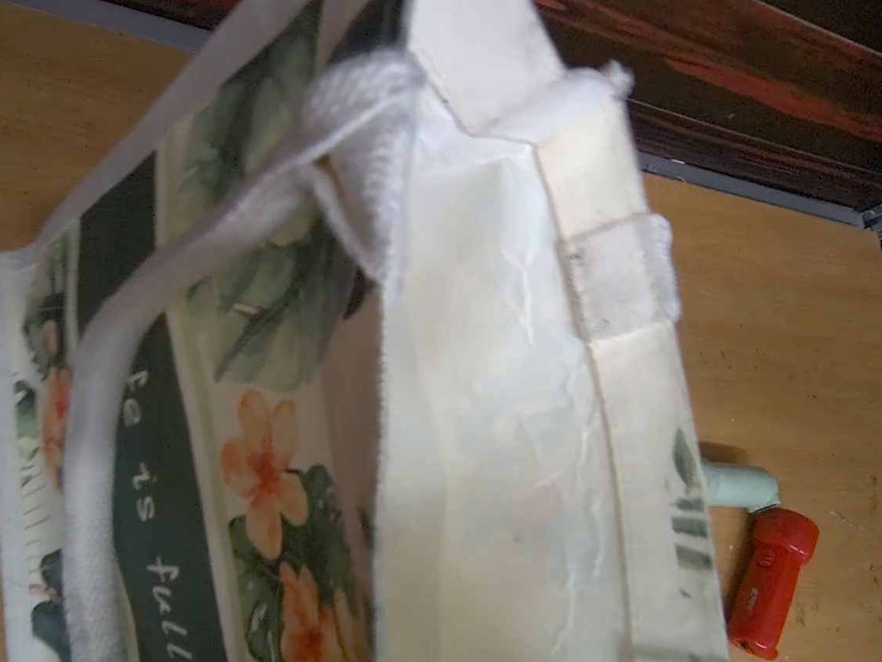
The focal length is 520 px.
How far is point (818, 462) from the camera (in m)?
0.57
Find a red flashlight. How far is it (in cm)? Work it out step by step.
Location: (783, 539)
Edges: (745, 651), (792, 512)
Size in pixels = sqrt((792 - 745)^2 + (651 - 512)^2) = 147 px
Actual size ≈ 12.4 cm
Depth = focal length * actual size / size in pixels = 520 * 12.4 / 147 = 43.9 cm
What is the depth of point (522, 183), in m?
0.16
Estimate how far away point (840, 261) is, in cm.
66.5
